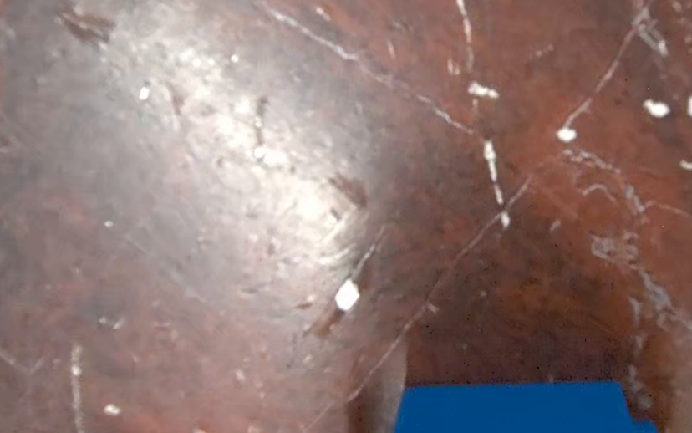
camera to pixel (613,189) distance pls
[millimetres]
The camera is 84 millimetres from pixel (613,189).
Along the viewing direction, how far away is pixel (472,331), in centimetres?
It's about 9.9 centimetres away.
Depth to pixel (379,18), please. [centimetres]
8.5 centimetres or so.
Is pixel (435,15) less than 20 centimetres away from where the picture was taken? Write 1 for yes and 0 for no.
1
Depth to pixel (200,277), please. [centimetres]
Depth: 10.8 centimetres.
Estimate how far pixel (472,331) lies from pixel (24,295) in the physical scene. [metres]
Close to 0.077 metres.
